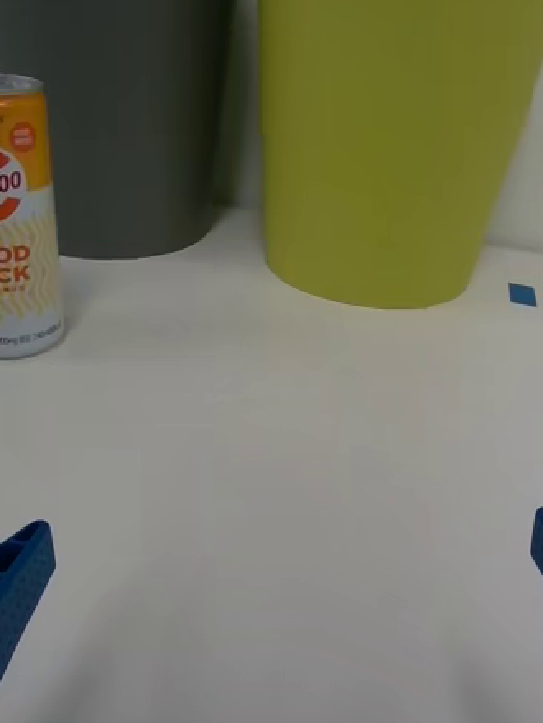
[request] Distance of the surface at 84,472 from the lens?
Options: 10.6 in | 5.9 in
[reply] 10.6 in
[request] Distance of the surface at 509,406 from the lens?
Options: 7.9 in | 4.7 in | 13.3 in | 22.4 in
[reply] 13.3 in
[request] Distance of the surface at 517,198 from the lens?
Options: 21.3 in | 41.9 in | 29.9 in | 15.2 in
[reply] 21.3 in
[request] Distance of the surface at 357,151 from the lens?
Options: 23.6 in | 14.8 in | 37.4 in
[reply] 14.8 in
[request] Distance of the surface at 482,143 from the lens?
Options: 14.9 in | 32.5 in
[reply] 14.9 in
